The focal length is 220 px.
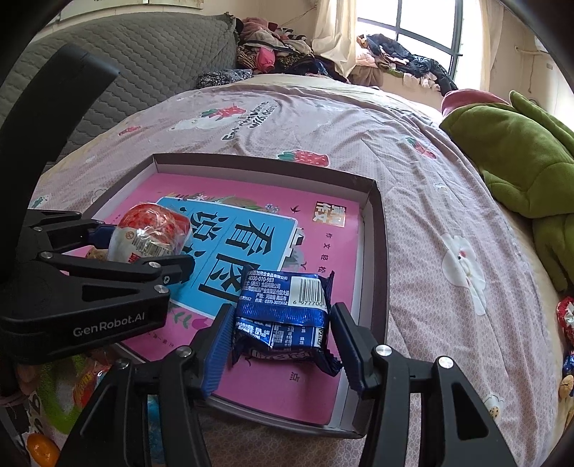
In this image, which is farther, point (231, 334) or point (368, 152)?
point (368, 152)

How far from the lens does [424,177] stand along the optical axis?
28.1cm

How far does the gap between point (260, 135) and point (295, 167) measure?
167 millimetres

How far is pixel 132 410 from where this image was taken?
0.146 ft

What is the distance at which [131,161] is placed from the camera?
29.7 centimetres

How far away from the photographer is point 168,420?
42mm

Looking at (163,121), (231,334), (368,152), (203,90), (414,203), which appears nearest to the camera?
(231,334)

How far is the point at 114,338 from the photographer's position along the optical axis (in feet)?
0.202

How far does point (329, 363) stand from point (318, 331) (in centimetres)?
2.1

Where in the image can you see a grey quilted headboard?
(144, 61)

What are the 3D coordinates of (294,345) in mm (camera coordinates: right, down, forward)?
(5, 46, 101)

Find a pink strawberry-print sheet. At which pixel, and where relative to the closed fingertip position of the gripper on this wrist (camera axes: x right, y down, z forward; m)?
(359,126), offset (0.156, -0.301, 0.264)

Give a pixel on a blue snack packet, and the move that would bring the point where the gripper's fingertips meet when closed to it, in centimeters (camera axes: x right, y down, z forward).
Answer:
(287, 309), offset (0.0, -0.6, -1.4)

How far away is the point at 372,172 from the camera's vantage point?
0.918 ft

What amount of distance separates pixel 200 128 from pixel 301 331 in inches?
17.09

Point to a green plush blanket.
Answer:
(520, 162)

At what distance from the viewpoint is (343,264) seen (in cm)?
17.3

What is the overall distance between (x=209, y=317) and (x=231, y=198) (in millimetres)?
134

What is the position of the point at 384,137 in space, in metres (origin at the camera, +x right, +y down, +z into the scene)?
(0.202, -0.231, 0.369)

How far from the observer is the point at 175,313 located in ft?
0.455

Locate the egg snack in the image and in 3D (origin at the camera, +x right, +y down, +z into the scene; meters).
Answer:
[151,232], at (-0.089, -0.013, 0.127)

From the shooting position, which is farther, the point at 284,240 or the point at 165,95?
the point at 165,95
